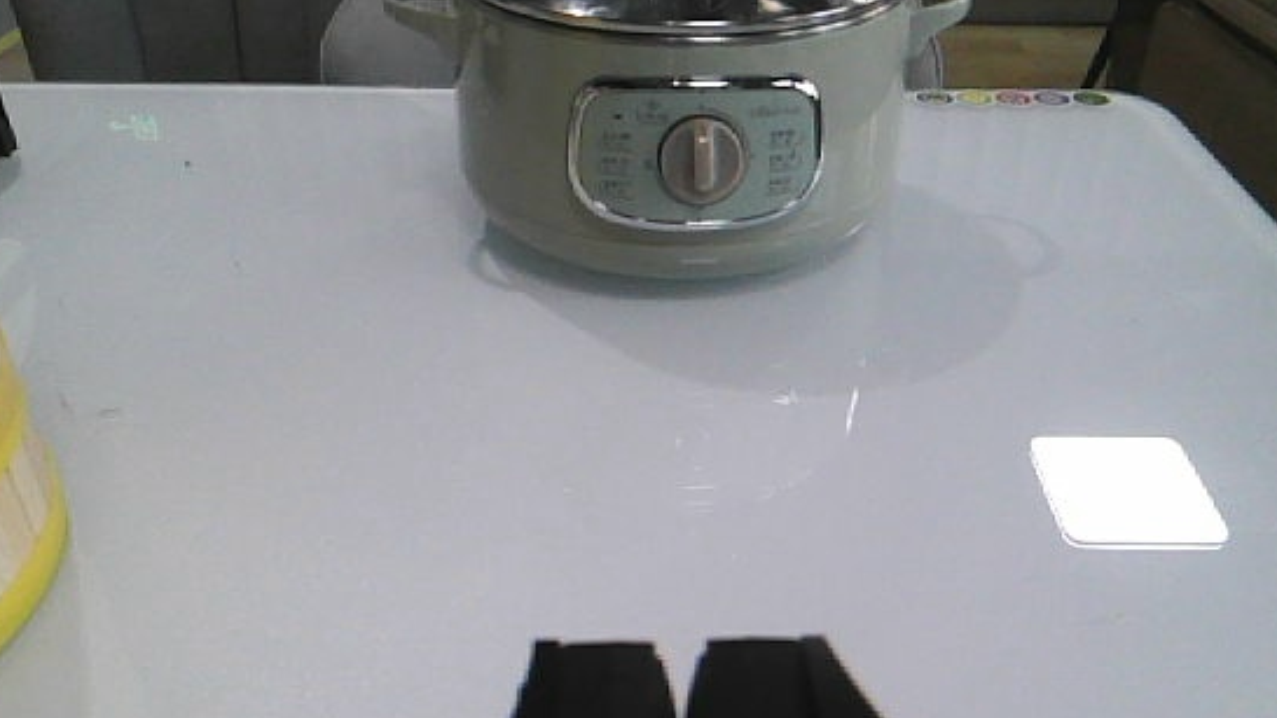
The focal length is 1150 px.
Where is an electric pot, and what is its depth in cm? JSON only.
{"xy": [684, 54], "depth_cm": 51.5}
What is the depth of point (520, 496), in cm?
46.9
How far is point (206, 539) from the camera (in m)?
0.45
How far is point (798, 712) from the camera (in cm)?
10.3
